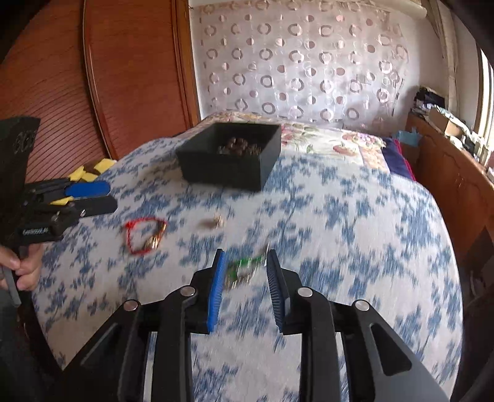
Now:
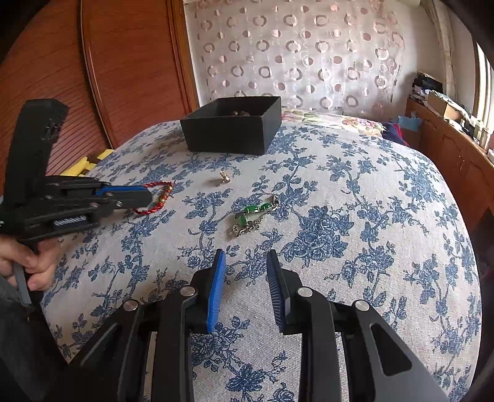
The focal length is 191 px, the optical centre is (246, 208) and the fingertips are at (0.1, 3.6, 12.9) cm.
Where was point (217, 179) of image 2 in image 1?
[211, 221]
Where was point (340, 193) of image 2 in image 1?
[334, 244]
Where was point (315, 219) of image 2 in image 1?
[306, 273]
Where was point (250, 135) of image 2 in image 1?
[246, 174]
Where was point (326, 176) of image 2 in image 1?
[321, 222]
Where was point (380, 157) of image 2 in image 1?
[379, 196]
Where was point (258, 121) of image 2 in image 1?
[255, 161]
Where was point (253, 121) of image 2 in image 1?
[250, 160]
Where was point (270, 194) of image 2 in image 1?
[264, 243]
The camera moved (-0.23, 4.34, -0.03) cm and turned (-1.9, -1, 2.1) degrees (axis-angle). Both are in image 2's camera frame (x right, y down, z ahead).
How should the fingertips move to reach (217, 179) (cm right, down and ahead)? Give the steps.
Same point in image 1: (211, 221)
Lens distortion: small
Corrected for the turn = (211, 221) rotated by (1.9, 1, -2.1) degrees = (215, 216)
Disparity in y = 216 - 179 = 37 px
Pixels from centre = 216 - 208 = 8 px
Depth = (focal length * move down - pixels from centre * move ahead) / disparity = (191 * 4.34 - 8 * (-0.03)) / 37 = (828.94 - (-0.24)) / 37 = 829.18 / 37 = 22.4 cm
Right of the camera = (x - centre x) * depth / focal length = (217 - 246) * 22.4 / 191 = -3.4 cm
Down from the camera = (y - centre y) * depth / focal length = (179 - 208) * 22.4 / 191 = -3.4 cm
From the fingertips = (right, down, depth) - fingertips = (-3.4, -3.4, 22.4) - (0.1, 3.6, 12.9) = (-3.5, -7.0, 9.5) cm
Would the fingertips close on that exact spot? no
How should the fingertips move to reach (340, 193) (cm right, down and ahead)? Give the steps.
Same point in image 1: (334, 244)
Lens distortion: too large to triangulate
Depth ~ 18.4 cm
Right of the camera ~ 10.0 cm
Down from the camera ~ -1.6 cm
From the fingertips = (right, down, depth) - fingertips = (10.0, -1.6, 18.4) - (0.1, 3.6, 12.9) = (9.9, -5.2, 5.5) cm
Would the fingertips close on that exact spot? no
